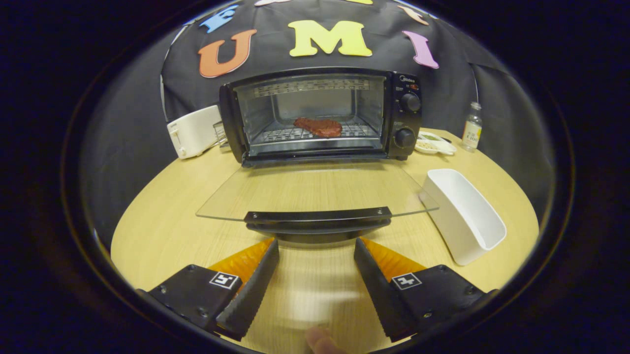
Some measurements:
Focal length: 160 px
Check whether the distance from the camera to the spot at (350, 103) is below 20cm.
No.
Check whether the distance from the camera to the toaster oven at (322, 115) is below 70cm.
Yes.
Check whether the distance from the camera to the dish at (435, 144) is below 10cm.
No.
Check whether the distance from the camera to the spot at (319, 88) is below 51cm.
Yes.
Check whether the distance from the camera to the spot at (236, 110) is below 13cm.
No.
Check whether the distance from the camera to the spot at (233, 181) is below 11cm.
No.
